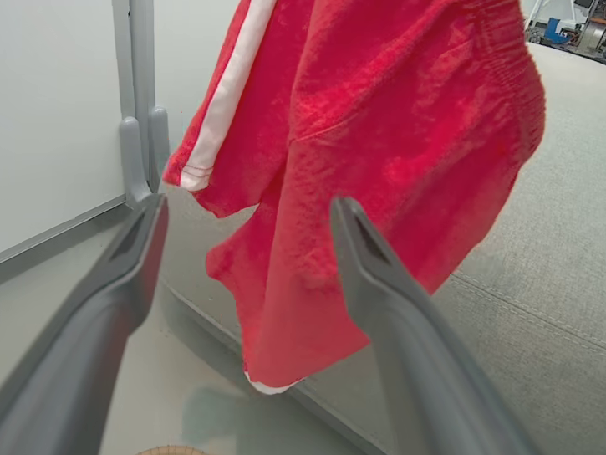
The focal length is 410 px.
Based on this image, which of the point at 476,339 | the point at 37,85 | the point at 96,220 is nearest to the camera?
the point at 476,339

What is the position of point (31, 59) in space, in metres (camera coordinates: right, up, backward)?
(-0.390, 0.245, -0.521)

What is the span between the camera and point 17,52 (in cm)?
49.9

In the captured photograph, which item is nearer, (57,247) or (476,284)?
(476,284)

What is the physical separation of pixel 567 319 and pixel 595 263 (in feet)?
0.21

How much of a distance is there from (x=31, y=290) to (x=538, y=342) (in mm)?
730

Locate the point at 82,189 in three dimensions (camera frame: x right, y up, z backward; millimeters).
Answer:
(-405, 71, -695)

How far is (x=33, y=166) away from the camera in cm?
59.5

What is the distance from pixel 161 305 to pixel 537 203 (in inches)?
22.01

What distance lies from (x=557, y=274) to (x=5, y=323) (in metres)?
0.74

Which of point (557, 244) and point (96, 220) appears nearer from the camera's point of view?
point (557, 244)

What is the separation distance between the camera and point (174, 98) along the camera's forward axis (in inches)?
31.21

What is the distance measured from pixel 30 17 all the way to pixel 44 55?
5.6cm

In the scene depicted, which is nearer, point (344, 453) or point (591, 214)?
point (591, 214)

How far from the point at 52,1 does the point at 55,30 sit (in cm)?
4.0

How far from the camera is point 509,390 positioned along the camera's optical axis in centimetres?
35.4

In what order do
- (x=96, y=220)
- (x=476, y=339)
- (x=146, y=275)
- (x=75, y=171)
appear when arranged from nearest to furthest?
(x=146, y=275) → (x=476, y=339) → (x=75, y=171) → (x=96, y=220)

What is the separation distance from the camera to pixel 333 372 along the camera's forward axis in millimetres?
447

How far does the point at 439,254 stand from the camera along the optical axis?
0.671 feet

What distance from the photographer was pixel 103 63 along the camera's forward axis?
62.1 centimetres

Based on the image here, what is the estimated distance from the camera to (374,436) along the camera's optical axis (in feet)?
1.49

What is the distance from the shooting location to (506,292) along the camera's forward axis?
0.36 m

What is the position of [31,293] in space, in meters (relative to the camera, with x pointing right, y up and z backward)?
(-0.476, -0.118, -0.648)
